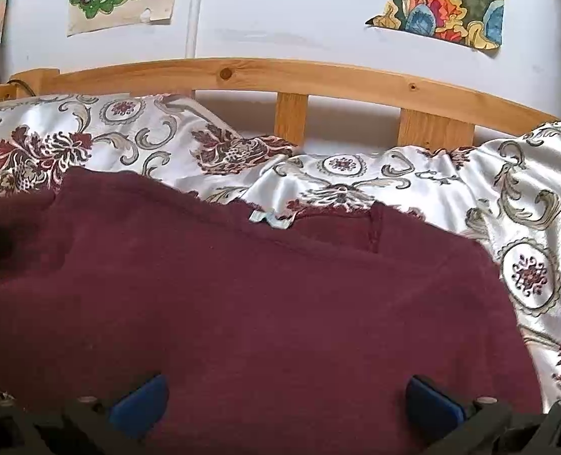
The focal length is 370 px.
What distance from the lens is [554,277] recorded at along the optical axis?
243 mm

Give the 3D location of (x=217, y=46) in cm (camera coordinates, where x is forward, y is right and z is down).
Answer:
(60.7, -11.0, -32.9)

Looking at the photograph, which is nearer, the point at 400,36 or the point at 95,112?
the point at 95,112

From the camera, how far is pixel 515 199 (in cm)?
34.2

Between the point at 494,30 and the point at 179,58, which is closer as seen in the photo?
the point at 494,30

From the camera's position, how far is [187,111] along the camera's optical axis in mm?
557

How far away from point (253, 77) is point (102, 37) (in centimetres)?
35.7

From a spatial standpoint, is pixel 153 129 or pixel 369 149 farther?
pixel 369 149

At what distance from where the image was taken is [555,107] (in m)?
0.514

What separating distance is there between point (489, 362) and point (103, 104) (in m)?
0.571

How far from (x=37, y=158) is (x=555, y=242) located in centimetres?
56.7

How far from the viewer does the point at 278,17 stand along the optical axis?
57.4cm

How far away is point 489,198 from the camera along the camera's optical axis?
1.177 ft

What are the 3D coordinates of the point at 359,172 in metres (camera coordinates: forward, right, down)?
(0.465, 0.099, -0.071)

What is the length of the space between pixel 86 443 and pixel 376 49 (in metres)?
0.640

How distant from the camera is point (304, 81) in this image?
21.20 inches

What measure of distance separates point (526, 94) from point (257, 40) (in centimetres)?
47.5

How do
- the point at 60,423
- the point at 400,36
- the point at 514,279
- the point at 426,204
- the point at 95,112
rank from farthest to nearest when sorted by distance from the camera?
the point at 400,36
the point at 95,112
the point at 426,204
the point at 514,279
the point at 60,423

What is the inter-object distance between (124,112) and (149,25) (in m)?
0.244

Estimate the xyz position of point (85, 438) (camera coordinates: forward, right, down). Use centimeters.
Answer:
(6.4, -4.3, 4.4)

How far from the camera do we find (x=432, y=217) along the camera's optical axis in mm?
327

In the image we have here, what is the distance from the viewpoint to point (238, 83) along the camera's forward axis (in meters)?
0.556

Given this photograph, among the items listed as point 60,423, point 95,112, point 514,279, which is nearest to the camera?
point 60,423
